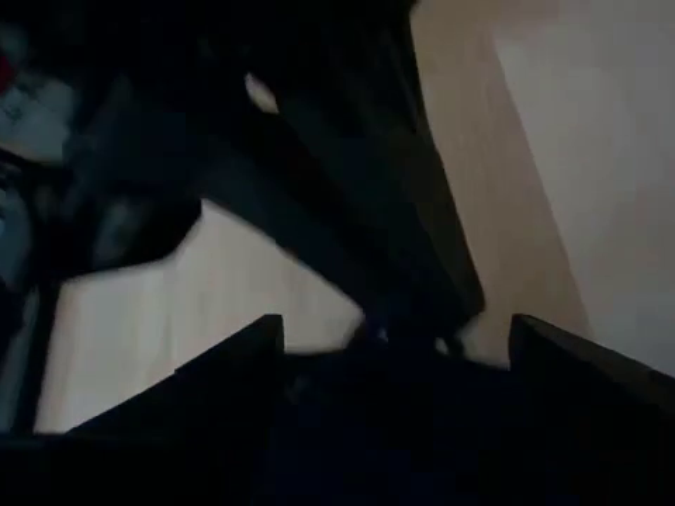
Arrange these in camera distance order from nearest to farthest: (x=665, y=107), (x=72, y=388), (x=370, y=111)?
(x=370, y=111), (x=665, y=107), (x=72, y=388)

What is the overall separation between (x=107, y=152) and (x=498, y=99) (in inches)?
7.02

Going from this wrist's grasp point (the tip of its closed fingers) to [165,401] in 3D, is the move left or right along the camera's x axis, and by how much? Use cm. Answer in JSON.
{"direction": "left", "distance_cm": 3.7}

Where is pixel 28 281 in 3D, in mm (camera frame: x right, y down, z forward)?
(-84, 8, 125)

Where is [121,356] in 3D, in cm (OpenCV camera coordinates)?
(-17.5, 8.4, 37.1)

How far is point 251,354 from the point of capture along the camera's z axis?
0.267 feet

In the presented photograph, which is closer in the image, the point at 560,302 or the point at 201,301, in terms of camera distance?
the point at 560,302

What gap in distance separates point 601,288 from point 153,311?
31.2cm

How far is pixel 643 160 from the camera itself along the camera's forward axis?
0.552ft

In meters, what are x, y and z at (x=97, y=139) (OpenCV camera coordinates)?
(-0.053, -0.025, 0.102)

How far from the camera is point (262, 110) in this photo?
0.099 metres

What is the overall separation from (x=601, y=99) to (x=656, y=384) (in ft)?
0.509

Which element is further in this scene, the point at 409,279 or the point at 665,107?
the point at 665,107

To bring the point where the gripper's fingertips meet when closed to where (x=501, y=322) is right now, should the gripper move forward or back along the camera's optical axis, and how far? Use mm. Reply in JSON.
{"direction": "forward", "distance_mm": 75}

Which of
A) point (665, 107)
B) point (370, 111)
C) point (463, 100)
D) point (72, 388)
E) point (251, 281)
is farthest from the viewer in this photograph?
point (72, 388)

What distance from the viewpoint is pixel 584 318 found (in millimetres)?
168

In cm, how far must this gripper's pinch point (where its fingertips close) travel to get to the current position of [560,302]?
9.9

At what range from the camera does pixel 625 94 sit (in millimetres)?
179

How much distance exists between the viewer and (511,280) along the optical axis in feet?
0.610

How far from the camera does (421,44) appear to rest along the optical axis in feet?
0.851

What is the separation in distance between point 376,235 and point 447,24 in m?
0.207

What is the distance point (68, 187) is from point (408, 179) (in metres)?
0.087

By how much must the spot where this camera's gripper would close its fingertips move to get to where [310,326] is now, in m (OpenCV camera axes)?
(-0.027, 0.021, 0.145)

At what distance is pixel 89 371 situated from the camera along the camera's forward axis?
39.8 cm

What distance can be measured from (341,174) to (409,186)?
14 mm

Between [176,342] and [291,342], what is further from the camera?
[176,342]

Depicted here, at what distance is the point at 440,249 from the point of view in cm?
9.2
